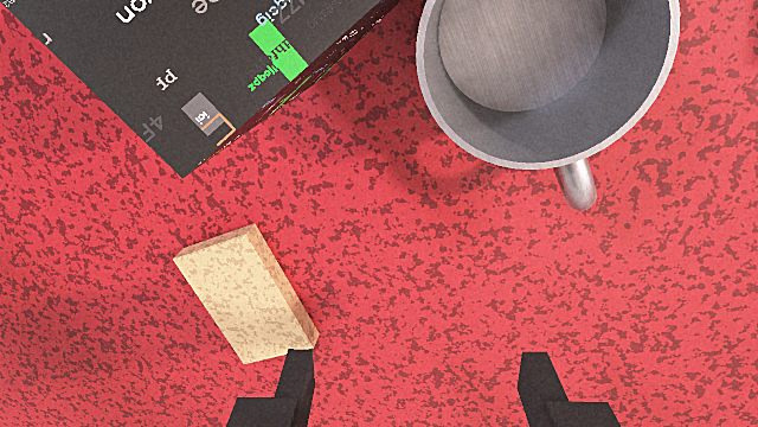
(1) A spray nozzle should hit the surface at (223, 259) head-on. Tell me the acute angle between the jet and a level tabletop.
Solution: 90 deg
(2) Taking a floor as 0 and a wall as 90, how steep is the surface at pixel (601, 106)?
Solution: 89 deg
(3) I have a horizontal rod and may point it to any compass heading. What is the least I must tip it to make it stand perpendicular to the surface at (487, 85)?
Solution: 90 deg
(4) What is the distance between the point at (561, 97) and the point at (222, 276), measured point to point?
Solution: 0.192 m
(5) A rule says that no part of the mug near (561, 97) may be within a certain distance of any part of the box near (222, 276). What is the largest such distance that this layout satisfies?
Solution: 0.125 m
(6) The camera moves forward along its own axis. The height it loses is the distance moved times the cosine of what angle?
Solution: 28 deg
